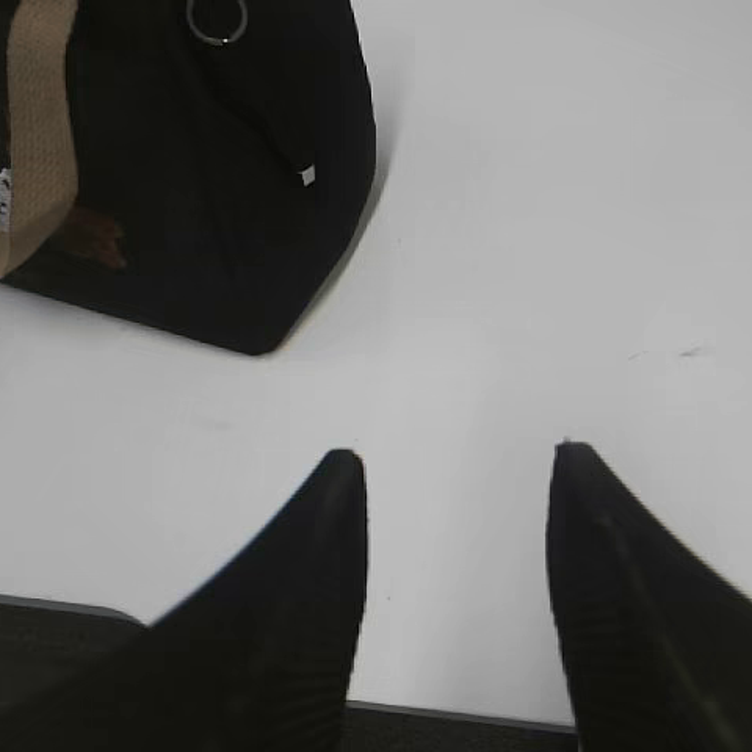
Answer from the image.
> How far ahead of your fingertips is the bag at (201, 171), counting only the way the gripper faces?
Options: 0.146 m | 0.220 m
0.220 m
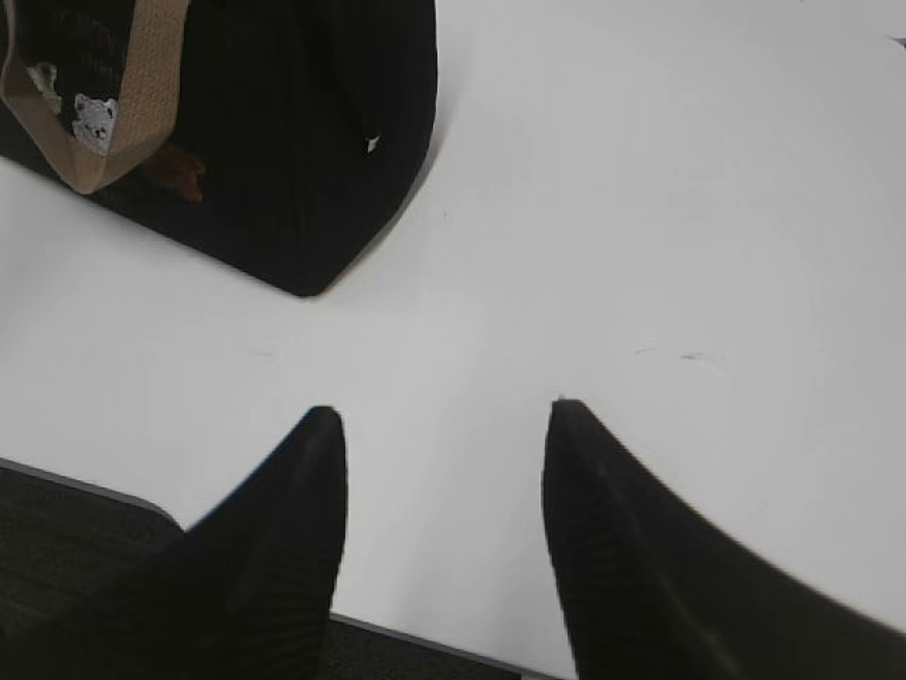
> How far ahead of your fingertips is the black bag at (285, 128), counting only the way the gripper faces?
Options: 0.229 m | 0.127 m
0.229 m
